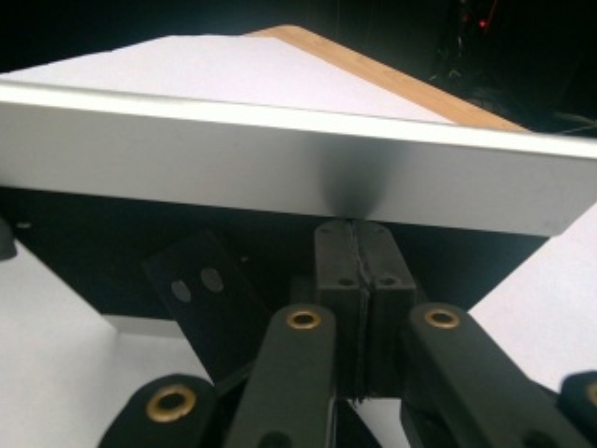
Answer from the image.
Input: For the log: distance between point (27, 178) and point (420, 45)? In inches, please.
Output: 64.8 in
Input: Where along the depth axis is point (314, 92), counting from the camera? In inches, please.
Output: 16.3 in
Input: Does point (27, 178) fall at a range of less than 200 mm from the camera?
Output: yes
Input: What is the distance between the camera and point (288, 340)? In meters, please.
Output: 0.063 m
